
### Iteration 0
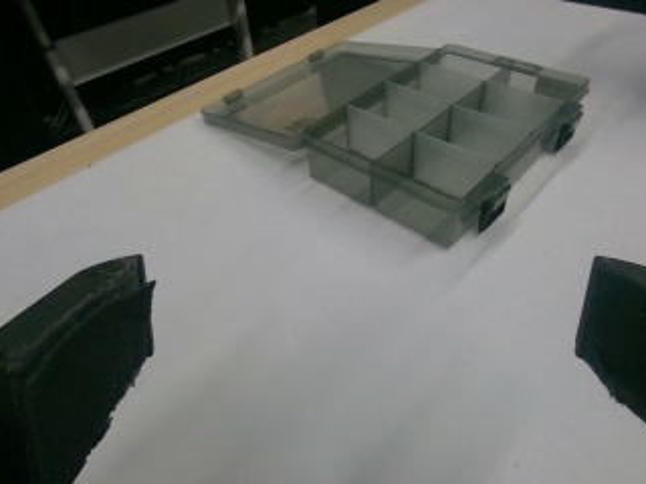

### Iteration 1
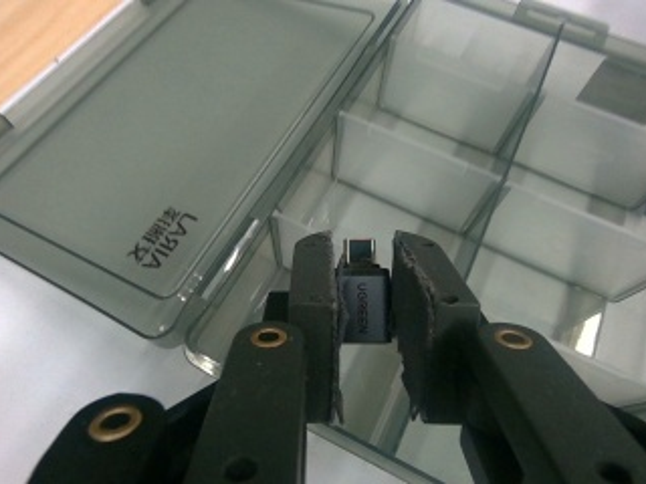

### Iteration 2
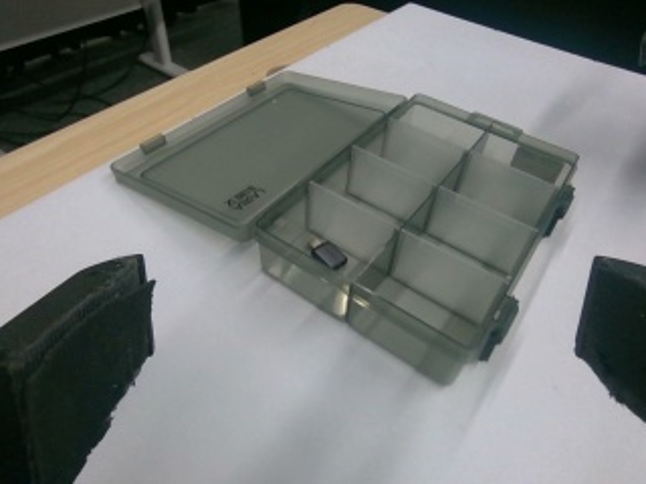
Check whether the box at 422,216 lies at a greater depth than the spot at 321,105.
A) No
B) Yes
A) No
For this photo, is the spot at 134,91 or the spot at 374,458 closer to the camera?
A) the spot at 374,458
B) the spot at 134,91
A) the spot at 374,458
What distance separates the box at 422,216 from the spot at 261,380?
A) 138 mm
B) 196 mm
A) 138 mm
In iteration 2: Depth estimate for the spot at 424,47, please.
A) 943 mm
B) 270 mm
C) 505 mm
C) 505 mm
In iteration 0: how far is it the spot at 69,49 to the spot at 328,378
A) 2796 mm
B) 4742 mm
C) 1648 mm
C) 1648 mm
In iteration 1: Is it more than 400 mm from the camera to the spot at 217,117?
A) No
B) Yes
A) No
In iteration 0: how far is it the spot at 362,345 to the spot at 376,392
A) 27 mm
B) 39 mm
A) 27 mm
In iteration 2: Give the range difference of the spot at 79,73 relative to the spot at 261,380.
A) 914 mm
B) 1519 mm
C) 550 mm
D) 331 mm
B) 1519 mm
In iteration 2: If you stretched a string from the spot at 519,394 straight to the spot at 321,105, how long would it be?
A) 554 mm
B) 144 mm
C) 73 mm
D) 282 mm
D) 282 mm
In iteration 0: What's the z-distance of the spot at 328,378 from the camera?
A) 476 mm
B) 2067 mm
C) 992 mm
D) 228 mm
D) 228 mm
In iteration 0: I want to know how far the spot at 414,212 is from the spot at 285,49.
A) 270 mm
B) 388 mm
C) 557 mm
B) 388 mm
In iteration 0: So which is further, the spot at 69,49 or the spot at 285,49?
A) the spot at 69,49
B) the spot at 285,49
A) the spot at 69,49
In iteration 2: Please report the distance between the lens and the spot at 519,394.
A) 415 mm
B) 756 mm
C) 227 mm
C) 227 mm
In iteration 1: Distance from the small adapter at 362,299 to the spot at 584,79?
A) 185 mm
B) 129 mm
A) 185 mm
